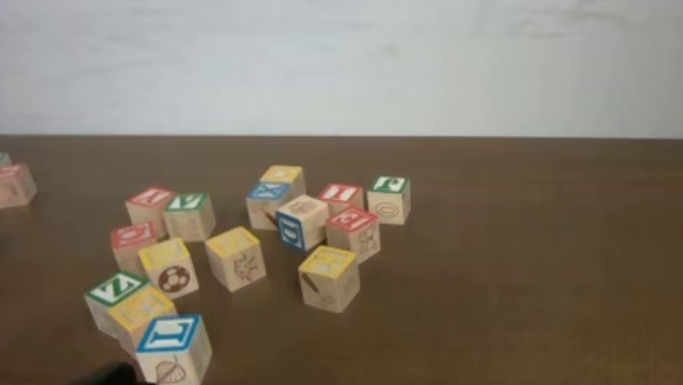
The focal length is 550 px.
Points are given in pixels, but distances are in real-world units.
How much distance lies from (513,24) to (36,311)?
48.8 centimetres

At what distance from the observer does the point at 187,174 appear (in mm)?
596

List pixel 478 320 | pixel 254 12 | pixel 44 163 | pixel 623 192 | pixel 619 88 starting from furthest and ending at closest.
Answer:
pixel 44 163 > pixel 254 12 > pixel 619 88 > pixel 623 192 > pixel 478 320

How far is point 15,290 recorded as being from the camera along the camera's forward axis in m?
0.44

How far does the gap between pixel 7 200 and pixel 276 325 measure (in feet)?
1.13

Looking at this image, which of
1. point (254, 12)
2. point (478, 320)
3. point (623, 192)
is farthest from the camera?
point (254, 12)

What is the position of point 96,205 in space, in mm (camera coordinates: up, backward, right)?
(-13, -548, -229)

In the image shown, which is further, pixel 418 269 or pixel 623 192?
pixel 623 192

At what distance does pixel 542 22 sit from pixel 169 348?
1.497 feet

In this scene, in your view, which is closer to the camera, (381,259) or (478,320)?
(478,320)

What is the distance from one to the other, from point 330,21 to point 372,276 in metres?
0.31

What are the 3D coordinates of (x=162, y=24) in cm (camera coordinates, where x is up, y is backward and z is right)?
(18.5, -63.0, -19.5)

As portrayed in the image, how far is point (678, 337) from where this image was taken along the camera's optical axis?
12.42 inches

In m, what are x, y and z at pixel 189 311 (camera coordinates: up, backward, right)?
(-0.083, -0.393, -0.104)

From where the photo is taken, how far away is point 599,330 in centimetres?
32.8

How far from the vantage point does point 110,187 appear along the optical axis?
58.4 centimetres

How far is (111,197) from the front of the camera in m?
0.56

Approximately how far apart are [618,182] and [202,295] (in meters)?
0.38

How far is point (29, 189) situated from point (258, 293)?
1.000 feet

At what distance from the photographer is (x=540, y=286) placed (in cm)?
37.2

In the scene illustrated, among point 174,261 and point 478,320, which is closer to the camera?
point 478,320

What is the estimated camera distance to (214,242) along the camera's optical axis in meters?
0.41

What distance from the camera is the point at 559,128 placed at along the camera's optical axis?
58.9cm
